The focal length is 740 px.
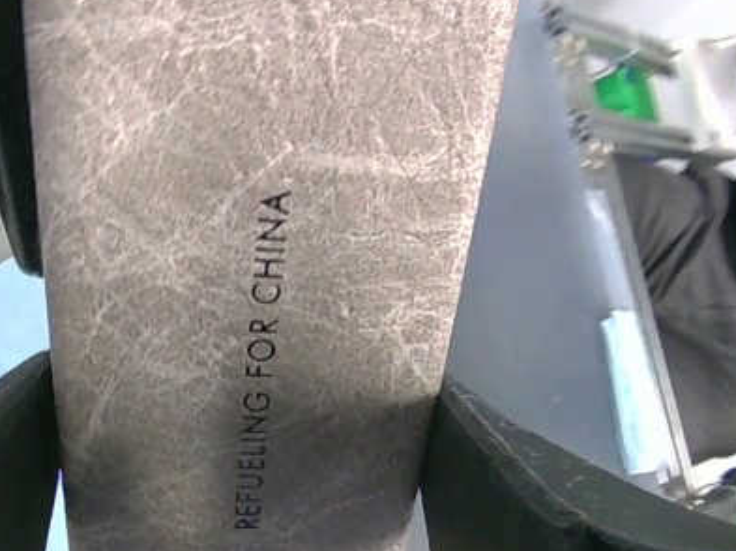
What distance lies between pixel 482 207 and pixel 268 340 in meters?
0.546

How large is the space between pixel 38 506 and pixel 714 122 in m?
1.030

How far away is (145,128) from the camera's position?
94 millimetres

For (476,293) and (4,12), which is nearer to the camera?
(4,12)

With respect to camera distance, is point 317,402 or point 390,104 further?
point 317,402

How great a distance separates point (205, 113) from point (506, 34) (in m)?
0.042

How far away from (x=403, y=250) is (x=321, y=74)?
1.18 inches

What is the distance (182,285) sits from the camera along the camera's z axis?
0.108m

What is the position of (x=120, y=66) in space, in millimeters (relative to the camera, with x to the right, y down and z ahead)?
(-31, -27, 90)

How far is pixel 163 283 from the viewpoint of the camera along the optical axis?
0.351ft

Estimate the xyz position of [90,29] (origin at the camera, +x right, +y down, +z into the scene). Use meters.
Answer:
(-0.034, -0.031, 0.088)

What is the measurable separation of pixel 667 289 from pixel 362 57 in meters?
0.982

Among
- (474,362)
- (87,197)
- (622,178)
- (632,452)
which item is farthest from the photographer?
(622,178)

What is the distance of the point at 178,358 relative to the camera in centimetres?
11.4

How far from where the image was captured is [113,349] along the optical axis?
0.111 metres

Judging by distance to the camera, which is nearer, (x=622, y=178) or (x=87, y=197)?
(x=87, y=197)

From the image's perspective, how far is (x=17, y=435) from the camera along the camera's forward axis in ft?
0.360

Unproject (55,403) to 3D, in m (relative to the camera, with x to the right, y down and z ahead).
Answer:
(-0.052, 0.021, 0.117)

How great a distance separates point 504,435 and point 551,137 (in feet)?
2.285

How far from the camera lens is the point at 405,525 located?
144mm

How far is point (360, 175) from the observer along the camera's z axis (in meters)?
0.106

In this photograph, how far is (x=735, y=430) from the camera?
3.289ft

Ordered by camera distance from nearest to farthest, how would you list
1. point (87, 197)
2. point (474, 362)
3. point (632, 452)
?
point (87, 197) < point (474, 362) < point (632, 452)
